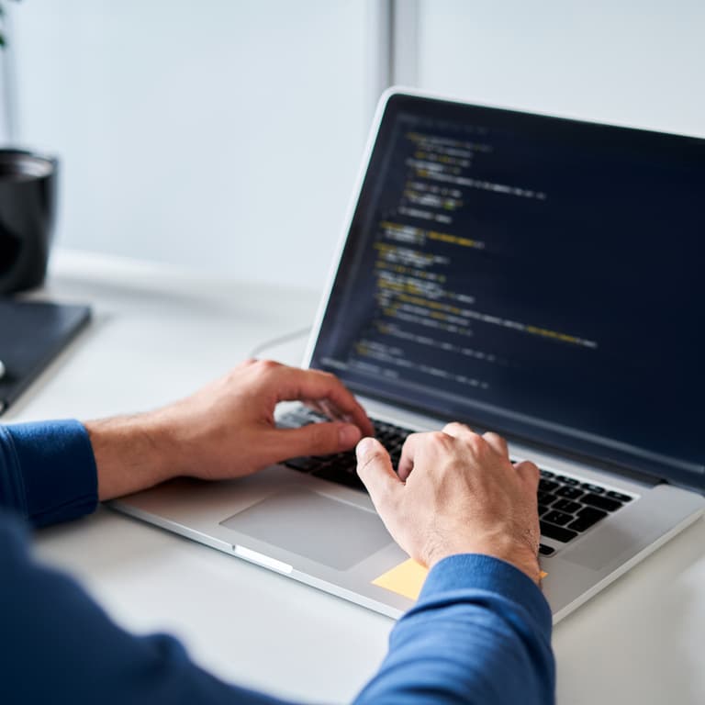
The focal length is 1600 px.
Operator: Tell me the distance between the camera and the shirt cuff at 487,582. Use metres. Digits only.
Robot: 0.933
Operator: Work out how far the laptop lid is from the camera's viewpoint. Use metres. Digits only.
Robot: 1.202
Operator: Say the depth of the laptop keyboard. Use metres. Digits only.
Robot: 1.130
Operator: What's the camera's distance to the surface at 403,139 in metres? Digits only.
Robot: 1.272
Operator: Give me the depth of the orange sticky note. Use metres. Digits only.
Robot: 1.015
